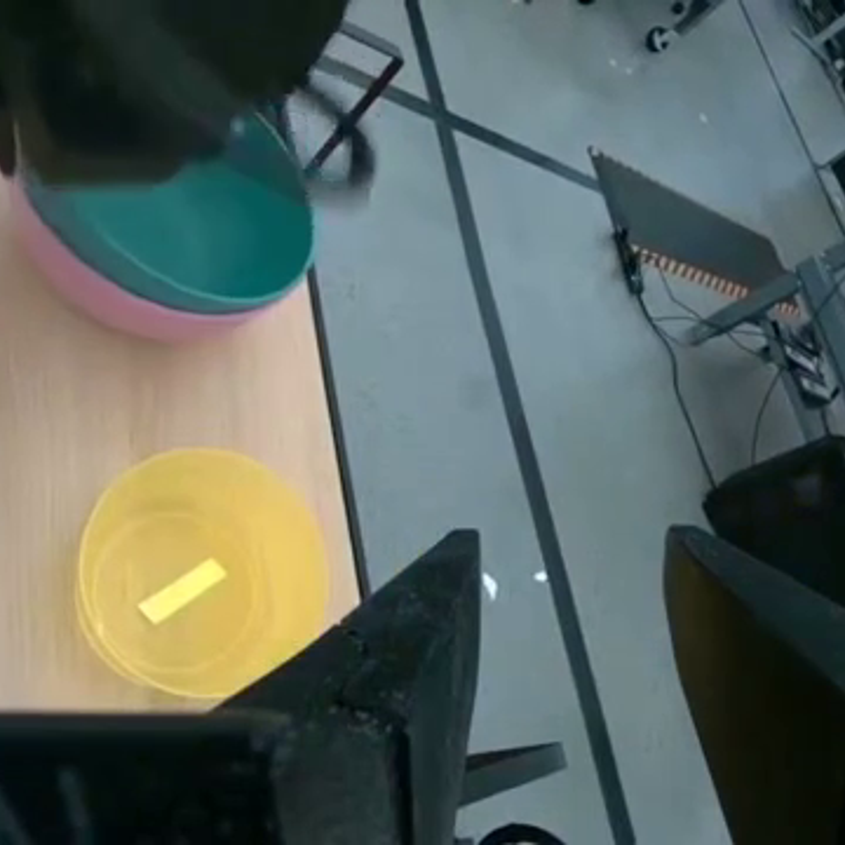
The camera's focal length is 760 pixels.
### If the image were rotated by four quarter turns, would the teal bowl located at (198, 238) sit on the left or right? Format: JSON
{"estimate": "left"}

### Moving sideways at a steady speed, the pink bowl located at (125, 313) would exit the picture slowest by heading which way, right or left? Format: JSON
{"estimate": "right"}

